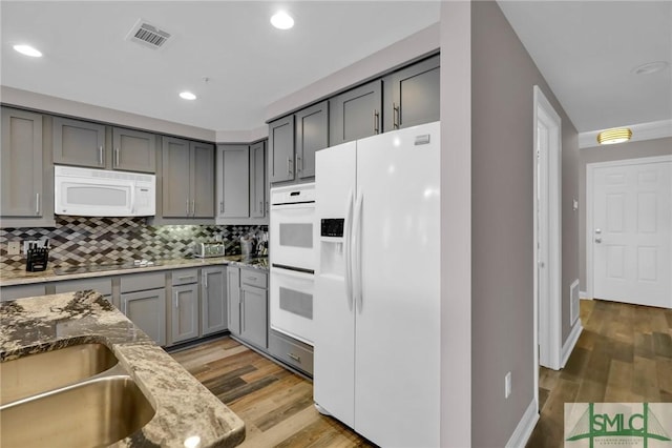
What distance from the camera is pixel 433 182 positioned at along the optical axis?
1.60 meters

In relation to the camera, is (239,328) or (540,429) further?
(239,328)

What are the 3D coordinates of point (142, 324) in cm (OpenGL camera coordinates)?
(-185, -96, -314)

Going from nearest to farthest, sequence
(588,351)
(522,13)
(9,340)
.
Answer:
(9,340)
(522,13)
(588,351)

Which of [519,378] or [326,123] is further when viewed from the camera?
[326,123]

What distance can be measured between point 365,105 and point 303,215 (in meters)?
0.95

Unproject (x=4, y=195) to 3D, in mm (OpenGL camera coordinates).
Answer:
(-2692, 235, -2670)

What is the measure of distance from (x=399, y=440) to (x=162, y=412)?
1.46 m

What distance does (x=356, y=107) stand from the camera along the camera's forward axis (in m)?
2.33

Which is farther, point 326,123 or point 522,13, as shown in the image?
point 326,123

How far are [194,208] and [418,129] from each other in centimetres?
303

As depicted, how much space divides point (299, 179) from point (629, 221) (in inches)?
194

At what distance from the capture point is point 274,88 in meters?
2.75

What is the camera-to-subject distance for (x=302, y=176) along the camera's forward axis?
9.00 ft

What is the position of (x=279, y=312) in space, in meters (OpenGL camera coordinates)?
(-0.49, -0.78, -2.89)

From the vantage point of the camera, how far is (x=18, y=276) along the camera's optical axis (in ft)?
8.67

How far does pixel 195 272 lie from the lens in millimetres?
3527

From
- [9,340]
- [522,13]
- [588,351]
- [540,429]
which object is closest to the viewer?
[9,340]

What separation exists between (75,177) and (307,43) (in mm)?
2447

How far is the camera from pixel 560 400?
2402 mm

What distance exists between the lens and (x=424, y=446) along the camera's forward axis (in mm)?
1620

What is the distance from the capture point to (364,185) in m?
1.91

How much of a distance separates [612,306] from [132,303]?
6.13 metres
